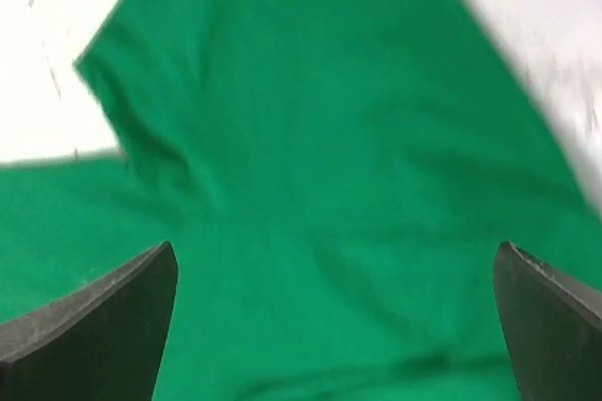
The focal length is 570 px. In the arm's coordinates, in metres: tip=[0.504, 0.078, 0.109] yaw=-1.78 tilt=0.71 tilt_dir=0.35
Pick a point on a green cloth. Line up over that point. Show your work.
Green cloth: pixel (335, 146)
Going straight down, the gripper lands at: (425, 179)
Offset right in the picture ≈ -0.039 m
Offset up in the picture ≈ 0.010 m
Picture right, in the arm's axes = (cos(yaw), sin(yaw)) = (cos(-1.78), sin(-1.78)) = (-0.208, -0.978)
Picture up, in the arm's axes = (-sin(yaw), cos(yaw)) = (0.978, -0.208)
Move = offset right · picture right + offset up · picture up = -0.039 · (-0.208, -0.978) + 0.010 · (0.978, -0.208) = (0.018, 0.036) m
New position = tip + move = (0.504, 0.078) + (0.018, 0.036) = (0.522, 0.114) m
Distance to move = √(0.018² + 0.036²) = 0.040 m
Lined up to begin with (within 0.02 m)? 0.040 ≥ 0.02, so no
